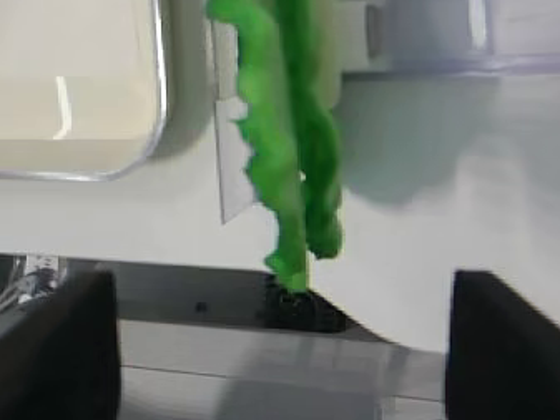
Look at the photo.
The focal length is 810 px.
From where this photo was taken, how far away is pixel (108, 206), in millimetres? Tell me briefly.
320mm or so.
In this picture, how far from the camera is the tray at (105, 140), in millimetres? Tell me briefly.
309mm from the camera.
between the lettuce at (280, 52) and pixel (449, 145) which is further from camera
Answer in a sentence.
Pixel (449, 145), it's more distant.
